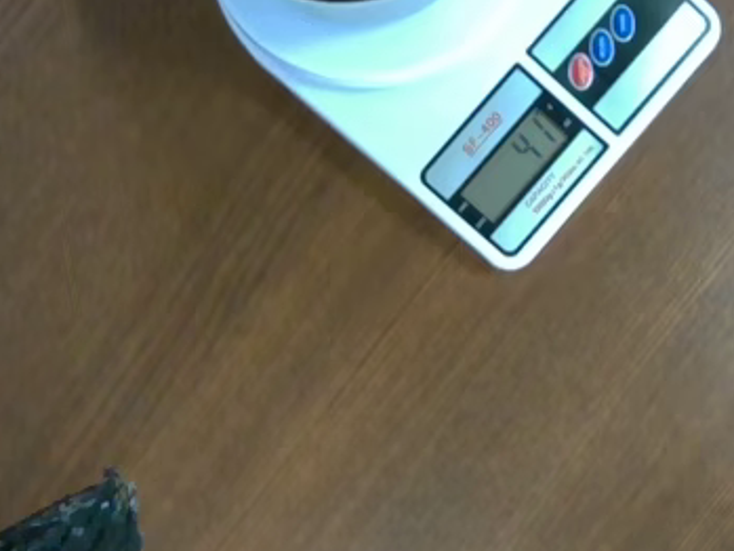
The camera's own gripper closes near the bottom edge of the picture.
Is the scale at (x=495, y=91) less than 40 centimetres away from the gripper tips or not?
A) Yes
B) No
A
